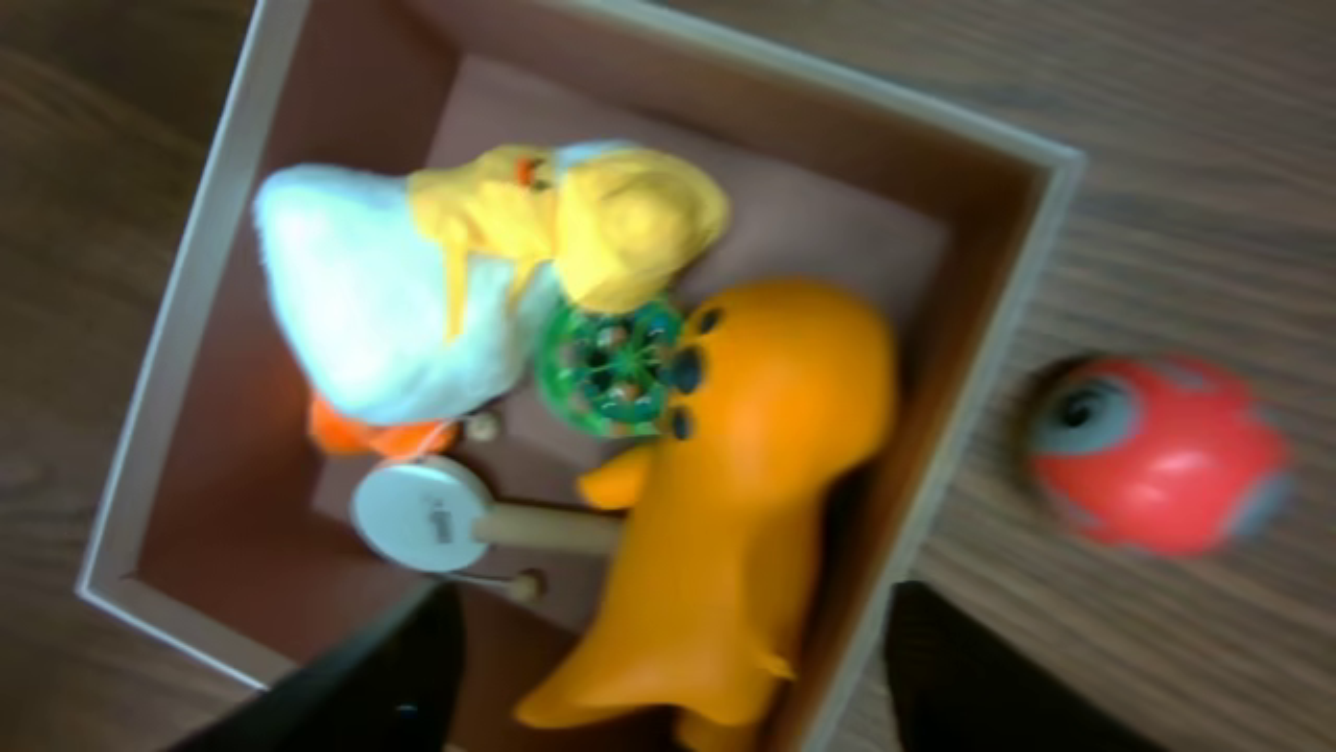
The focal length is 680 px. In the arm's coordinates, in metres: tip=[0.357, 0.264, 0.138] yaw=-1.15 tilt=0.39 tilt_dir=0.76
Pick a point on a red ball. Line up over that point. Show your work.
Red ball: at (1157, 445)
Going straight down, the gripper lands at: (707, 484)
Offset right in the image ≈ 0.117 m
Offset up in the image ≈ 0.011 m
Image right, in the arm's axes = (cos(yaw), sin(yaw)) = (cos(-1.15), sin(-1.15)) = (0.408, -0.913)
Image up, in the arm's axes = (-sin(yaw), cos(yaw)) = (0.913, 0.408)
Move = offset right · image right + offset up · image up = 0.117 · (0.408, -0.913) + 0.011 · (0.913, 0.408) = (0.058, -0.102) m
Target = tip + move = (0.357, 0.264) + (0.058, -0.102) = (0.415, 0.162) m
Length of the move = √(0.058² + (-0.102)²) = 0.117 m
Lined up to begin with (within 0.02 m)? 0.117 ≥ 0.02, so no
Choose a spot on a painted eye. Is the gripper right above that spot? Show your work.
Painted eye: at (1088, 418)
Going straight down, the gripper lands at: (707, 484)
Offset right in the image ≈ 0.106 m
Offset up in the image ≈ 0.016 m
Image right, in the arm's axes = (cos(yaw), sin(yaw)) = (cos(-1.15), sin(-1.15)) = (0.408, -0.913)
Image up, in the arm's axes = (-sin(yaw), cos(yaw)) = (0.913, 0.408)
Move = offset right · image right + offset up · image up = 0.106 · (0.408, -0.913) + 0.016 · (0.913, 0.408) = (0.058, -0.090) m
Target = tip + move = (0.357, 0.264) + (0.058, -0.090) = (0.415, 0.174) m
Length of the move = √(0.058² + (-0.090)²) = 0.107 m
Lined up (within 0.02 m)? 0.107 ≥ 0.02, so no
